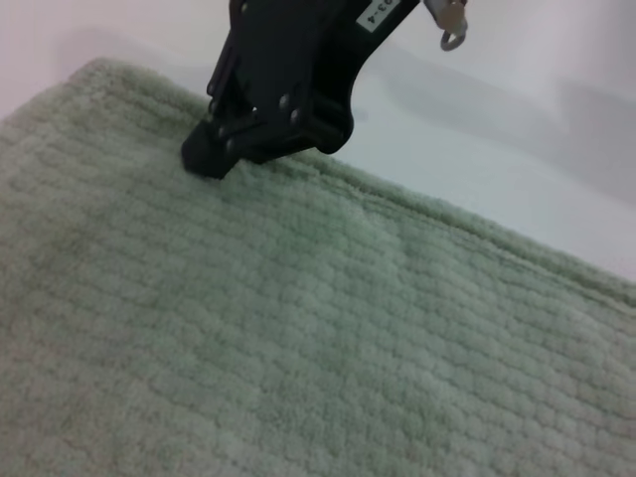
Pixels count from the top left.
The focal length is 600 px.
I want to know how far the cloth at (298, 328) is from the surface at (454, 206). Round it. Don't use digits.
Four inches
Which lies at the greater depth: the surface at (565, 182) or the cloth at (298, 328)?
The surface at (565, 182)
distance from camera to the surface at (261, 255)? Round it. Don't use digits.
Ten inches
Checking: how far is the surface at (408, 420) from my camera right now? Round it. Don't use digits.
Eight inches
